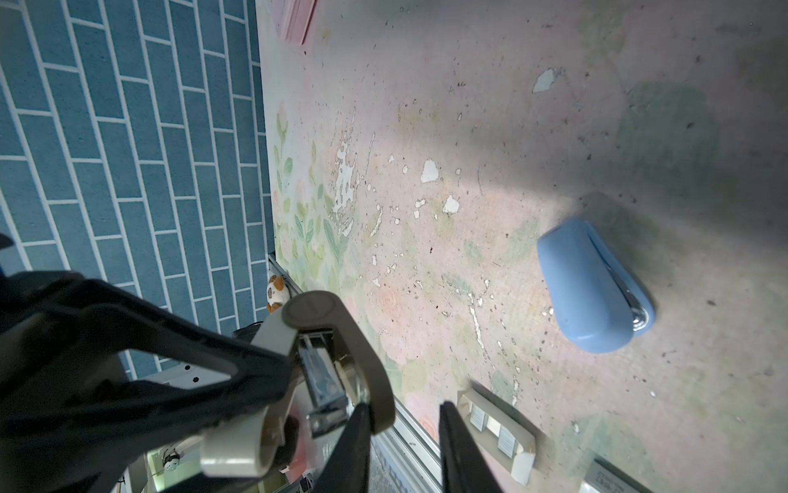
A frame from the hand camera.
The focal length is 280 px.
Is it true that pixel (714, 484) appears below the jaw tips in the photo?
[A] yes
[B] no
A
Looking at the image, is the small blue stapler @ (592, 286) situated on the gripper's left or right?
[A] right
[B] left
A
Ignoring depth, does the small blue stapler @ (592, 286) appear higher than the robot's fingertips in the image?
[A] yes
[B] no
A
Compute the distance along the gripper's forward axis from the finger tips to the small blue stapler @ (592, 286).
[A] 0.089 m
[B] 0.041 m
B
